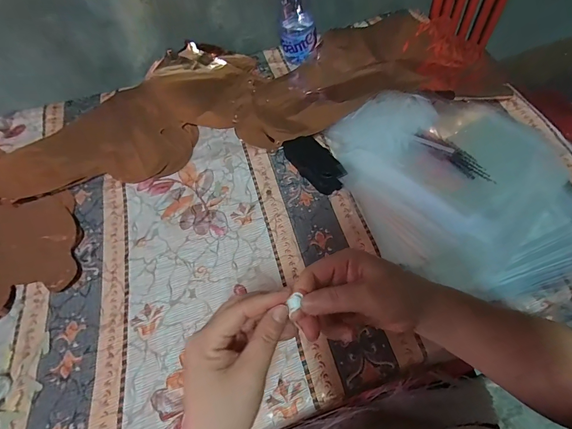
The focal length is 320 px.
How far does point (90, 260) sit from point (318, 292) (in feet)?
1.133

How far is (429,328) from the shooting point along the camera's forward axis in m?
0.271

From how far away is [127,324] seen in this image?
402 mm

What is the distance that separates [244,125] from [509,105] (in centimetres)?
41.9

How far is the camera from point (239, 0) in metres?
0.542

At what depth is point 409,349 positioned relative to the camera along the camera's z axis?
13.03 inches

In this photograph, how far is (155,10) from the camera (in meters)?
0.539

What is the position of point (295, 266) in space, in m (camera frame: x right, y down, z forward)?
(0.013, 0.066, 0.410)

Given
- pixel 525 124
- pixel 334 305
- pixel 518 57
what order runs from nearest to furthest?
pixel 334 305
pixel 525 124
pixel 518 57

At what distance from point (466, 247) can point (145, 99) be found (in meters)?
0.554

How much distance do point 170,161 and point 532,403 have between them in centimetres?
53.7

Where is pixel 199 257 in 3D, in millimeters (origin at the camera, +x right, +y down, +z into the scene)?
(-111, 57, 440)

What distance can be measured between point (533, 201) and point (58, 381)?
585 mm

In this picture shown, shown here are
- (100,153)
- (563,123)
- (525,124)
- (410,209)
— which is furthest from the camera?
(563,123)

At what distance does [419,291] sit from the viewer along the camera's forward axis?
0.264 meters

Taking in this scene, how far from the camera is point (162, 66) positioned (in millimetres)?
620

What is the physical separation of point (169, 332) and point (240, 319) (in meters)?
0.176

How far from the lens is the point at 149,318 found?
1.320 feet

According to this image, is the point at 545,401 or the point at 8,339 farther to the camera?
the point at 8,339

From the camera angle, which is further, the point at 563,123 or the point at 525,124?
the point at 563,123

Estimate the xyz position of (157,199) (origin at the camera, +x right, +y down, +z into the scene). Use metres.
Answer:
(-0.185, -0.022, 0.498)

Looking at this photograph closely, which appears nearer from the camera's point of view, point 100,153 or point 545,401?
point 545,401

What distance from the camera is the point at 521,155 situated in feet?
1.300
